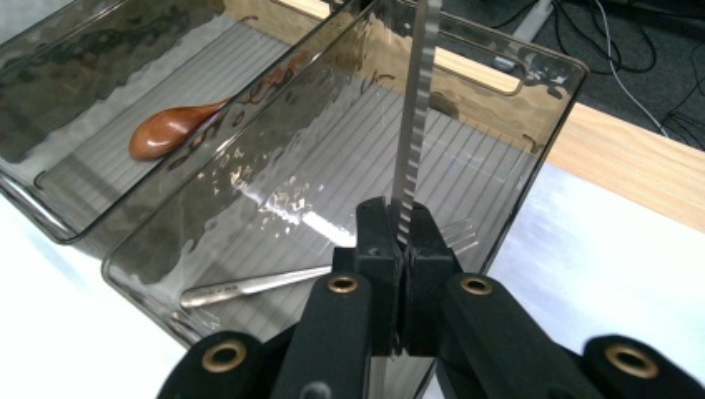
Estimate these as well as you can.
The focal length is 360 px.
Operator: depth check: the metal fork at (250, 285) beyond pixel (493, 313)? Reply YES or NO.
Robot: YES.
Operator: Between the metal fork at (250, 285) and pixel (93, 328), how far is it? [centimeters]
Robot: About 10.4 centimeters.
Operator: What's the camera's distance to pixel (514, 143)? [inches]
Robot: About 11.3 inches.
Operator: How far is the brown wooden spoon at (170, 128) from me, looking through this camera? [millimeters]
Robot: About 290 millimeters.
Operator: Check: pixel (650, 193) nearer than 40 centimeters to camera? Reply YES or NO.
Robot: YES.
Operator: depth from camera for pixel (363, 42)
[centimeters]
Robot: About 29.0 centimeters.
